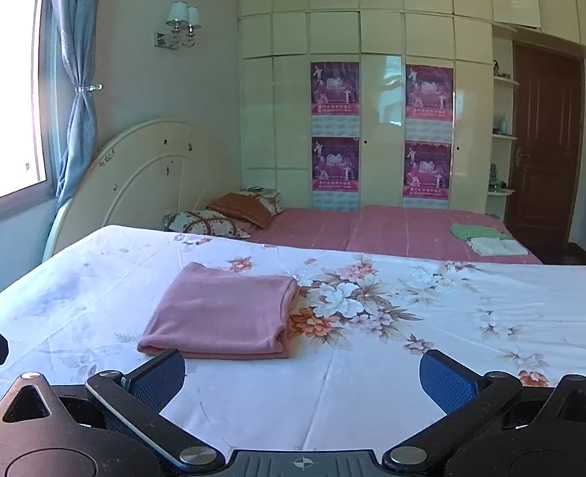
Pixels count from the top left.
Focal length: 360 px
ok so the point at (x=170, y=71) and the point at (x=543, y=96), which one is further away from the camera in this shot
point at (x=543, y=96)

For this image, is the camera closer to the point at (x=479, y=161) or not, when compared with the point at (x=322, y=443)? Return a boolean.
false

Depth of the point at (x=97, y=56) from the viewer? [m] Digits only.
1.27

Give the 3D distance separating the point at (x=322, y=443) and the point at (x=307, y=322). [m] Digits only.
0.27

